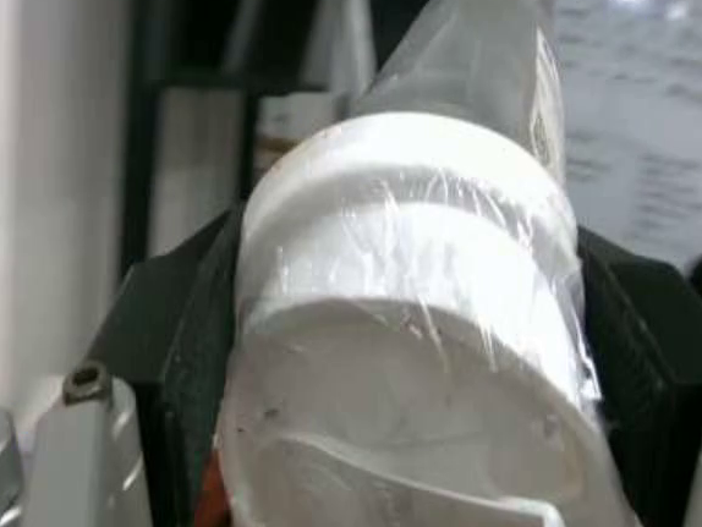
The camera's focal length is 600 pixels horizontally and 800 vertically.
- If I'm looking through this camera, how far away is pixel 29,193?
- 0.728 meters.
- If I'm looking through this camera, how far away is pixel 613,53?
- 2.279 meters.
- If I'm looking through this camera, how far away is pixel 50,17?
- 0.711 meters.
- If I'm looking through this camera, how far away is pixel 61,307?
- 0.822 meters.
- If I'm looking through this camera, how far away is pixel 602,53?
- 2.285 meters.
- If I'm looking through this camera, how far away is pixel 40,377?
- 0.796 meters.
